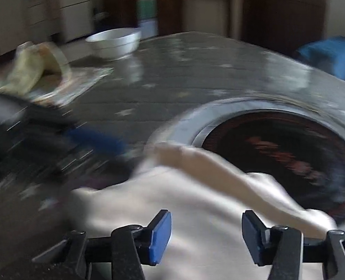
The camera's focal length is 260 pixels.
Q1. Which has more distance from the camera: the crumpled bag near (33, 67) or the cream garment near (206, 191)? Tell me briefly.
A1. The crumpled bag, I'd say.

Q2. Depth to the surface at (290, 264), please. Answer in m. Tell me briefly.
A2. Depth: 0.061 m.

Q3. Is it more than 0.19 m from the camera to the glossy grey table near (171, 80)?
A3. yes

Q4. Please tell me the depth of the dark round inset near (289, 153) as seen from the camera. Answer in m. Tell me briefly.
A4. About 0.301 m from the camera.

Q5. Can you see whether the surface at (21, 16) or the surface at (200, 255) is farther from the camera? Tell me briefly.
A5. Looks like the surface at (21, 16).

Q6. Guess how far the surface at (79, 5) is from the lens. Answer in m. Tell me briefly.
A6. About 3.644 m from the camera.

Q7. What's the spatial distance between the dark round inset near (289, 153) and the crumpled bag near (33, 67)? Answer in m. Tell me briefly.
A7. 0.517 m or so.

